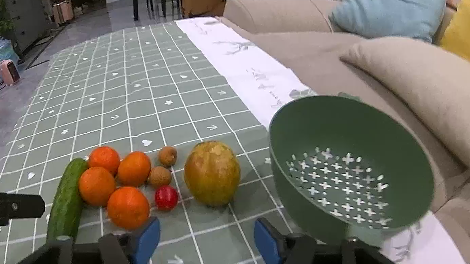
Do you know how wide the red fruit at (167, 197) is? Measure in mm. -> Approx. 26 mm.
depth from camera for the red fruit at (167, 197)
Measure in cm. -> Approx. 27.0 cm.
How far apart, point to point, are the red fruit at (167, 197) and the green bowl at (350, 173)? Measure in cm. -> Approx. 23.0 cm.
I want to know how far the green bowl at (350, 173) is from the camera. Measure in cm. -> Approx. 29.3 cm.
